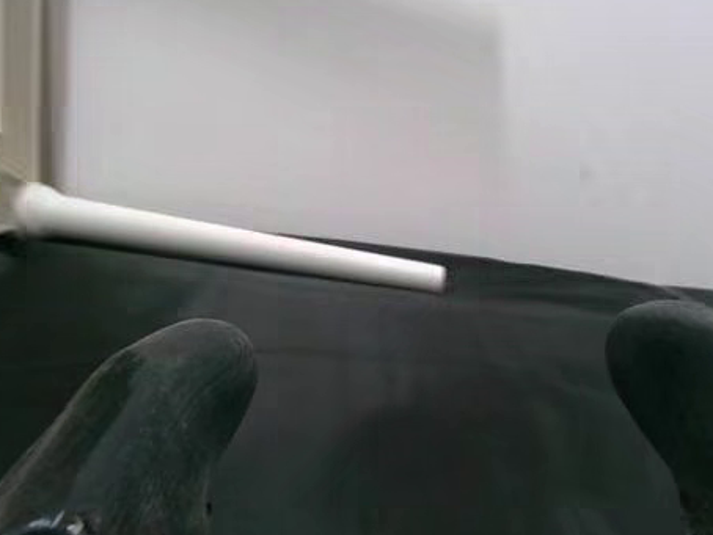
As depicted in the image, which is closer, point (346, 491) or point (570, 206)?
point (346, 491)

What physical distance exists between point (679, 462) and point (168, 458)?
65 millimetres

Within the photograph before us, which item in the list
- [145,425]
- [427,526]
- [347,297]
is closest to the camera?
[145,425]

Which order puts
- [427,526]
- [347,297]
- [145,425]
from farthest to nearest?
[347,297]
[427,526]
[145,425]

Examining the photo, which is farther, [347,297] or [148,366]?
[347,297]

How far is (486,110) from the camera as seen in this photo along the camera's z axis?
617 millimetres

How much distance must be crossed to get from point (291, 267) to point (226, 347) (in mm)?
436

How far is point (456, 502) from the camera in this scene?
25.2cm

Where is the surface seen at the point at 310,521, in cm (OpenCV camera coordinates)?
(-1.7, 9.1, 22.6)

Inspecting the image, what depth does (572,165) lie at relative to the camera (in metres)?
0.636

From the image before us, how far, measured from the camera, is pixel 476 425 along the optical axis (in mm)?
320

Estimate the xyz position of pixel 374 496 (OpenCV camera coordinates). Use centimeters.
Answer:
(0.7, 9.0, 24.8)

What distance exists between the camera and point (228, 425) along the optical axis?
0.086 meters

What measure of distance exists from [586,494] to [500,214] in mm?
402

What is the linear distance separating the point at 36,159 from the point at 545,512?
51.6 centimetres

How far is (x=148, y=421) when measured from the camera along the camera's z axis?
0.070 metres

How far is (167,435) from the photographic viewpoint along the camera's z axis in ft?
0.232

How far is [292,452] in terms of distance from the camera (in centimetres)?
27.0

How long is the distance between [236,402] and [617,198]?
2.071ft

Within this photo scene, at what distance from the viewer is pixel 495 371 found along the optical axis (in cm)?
39.8

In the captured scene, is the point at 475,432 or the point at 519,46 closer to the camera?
the point at 475,432

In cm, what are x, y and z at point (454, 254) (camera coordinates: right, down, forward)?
(9.7, -1.3, 62.3)
